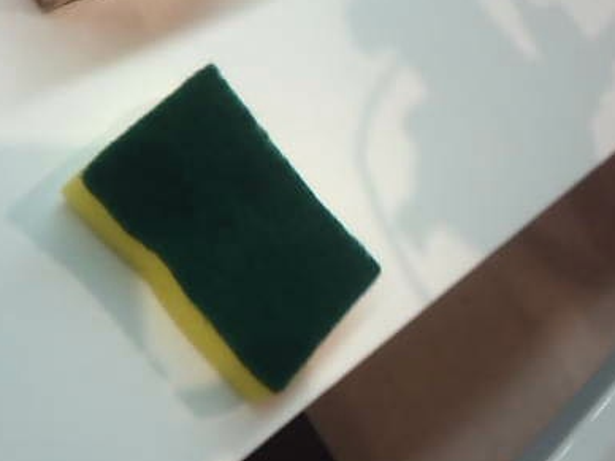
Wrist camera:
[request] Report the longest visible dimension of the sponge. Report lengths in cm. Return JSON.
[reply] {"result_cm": 10.1}
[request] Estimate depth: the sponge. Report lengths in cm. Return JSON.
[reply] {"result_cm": 25.4}
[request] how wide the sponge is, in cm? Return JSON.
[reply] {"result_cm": 7.1}
